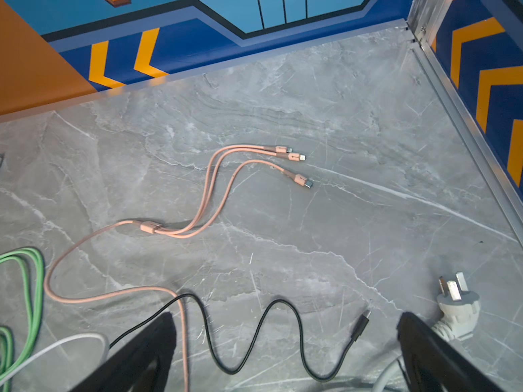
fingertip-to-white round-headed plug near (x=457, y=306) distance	179 millimetres
